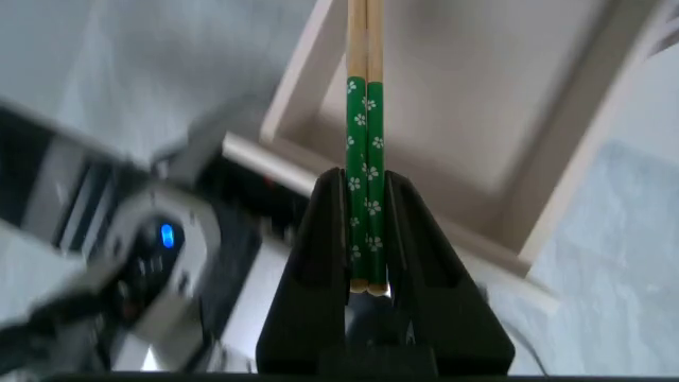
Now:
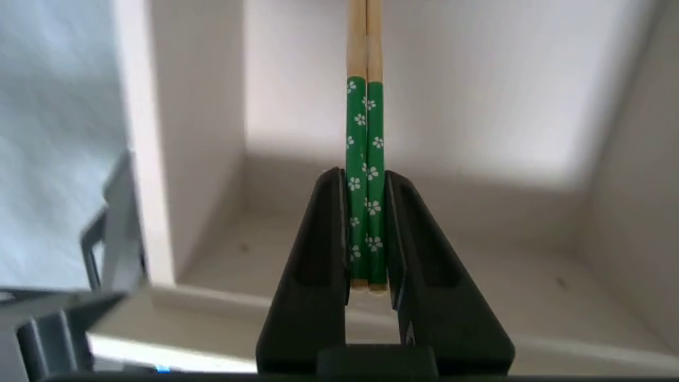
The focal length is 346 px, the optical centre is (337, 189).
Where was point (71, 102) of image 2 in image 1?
[179, 62]
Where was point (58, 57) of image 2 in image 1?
[188, 30]
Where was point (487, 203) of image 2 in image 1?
[447, 182]
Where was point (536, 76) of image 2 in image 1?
[492, 113]
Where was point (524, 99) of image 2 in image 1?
[483, 124]
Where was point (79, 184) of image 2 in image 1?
[150, 121]
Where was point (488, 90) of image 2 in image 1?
[465, 113]
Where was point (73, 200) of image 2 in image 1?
[139, 132]
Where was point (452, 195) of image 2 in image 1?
[427, 170]
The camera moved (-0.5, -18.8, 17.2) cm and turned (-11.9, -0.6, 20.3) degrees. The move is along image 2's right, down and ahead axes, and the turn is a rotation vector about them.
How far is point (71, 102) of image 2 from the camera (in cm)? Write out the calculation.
Match in image 1: (179, 62)
Lens distortion: small
With the camera's turn undone = (179, 62) rotated by (11.9, 0.6, -20.3) degrees = (120, 46)
Parallax in y = 46 - 102 = -56 px
Pixels from centre = 46 - 189 = -143 px
Depth = (focal length × move down - pixels from centre × move ahead) / parallax = (346 × (-18.8) - (-143) × 17.2) / (-56) = (-6504.8 - (-2459.6)) / (-56) = -4045.2 / (-56) = 72.2 cm
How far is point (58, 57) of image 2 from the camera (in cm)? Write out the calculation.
Match in image 1: (188, 30)
Lens distortion: small
With the camera's turn undone = (188, 30) rotated by (11.9, 0.6, -20.3) degrees = (112, 7)
Parallax in x = 112 - 58 = 54 px
Pixels from centre = 112 - 337 = -225 px
Depth = (focal length × move right - pixels from centre × move ahead) / parallax = (346 × (-0.5) - (-225) × 17.2) / 54 = (-173 - (-3870)) / 54 = 3697 / 54 = 68.5 cm
